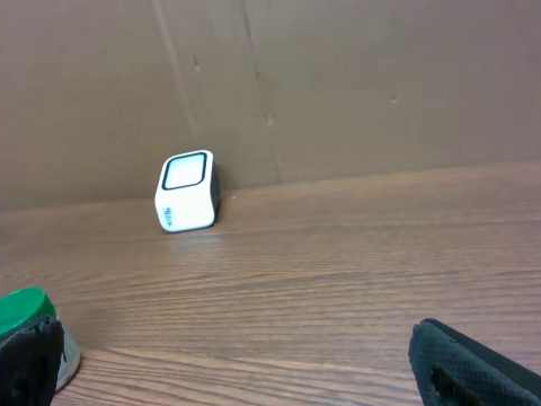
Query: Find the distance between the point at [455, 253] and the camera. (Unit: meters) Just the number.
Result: 0.408
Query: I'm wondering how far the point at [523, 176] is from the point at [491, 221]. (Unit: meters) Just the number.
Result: 0.133
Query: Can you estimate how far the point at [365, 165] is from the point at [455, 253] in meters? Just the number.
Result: 0.249
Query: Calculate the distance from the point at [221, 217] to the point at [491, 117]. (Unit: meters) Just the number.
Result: 0.426
